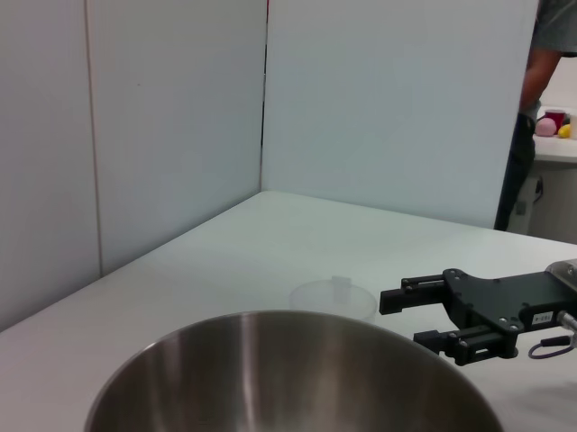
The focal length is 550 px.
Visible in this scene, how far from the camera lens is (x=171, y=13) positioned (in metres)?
0.66

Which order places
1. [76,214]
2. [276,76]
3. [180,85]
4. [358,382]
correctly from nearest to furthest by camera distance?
[358,382], [76,214], [180,85], [276,76]

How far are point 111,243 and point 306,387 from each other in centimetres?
35.9

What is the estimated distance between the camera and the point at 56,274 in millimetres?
578

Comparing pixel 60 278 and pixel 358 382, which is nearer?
pixel 358 382

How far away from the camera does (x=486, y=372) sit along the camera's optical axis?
0.49 m

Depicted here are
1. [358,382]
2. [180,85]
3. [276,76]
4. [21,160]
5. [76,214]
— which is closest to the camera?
[358,382]

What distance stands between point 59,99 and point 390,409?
0.41 metres

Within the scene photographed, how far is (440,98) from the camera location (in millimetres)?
817

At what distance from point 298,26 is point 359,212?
1.014 ft

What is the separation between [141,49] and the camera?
62.4 cm

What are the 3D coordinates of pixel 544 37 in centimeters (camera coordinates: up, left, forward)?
(44.8, -64.8, 136.9)

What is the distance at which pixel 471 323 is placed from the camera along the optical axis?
0.40 meters

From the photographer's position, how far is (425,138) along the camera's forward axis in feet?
2.77

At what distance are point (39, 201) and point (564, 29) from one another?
1301mm

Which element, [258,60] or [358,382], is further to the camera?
[258,60]

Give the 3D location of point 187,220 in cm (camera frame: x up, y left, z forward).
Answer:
(-0.2, 13.5, 78.4)

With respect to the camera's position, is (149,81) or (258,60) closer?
(149,81)

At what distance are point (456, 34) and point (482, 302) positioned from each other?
513 millimetres

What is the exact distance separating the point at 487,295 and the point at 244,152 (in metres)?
0.56

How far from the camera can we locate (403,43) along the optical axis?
31.98 inches

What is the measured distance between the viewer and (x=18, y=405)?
0.42m

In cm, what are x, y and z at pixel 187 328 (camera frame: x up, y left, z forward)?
(-7.0, 6.0, 34.7)
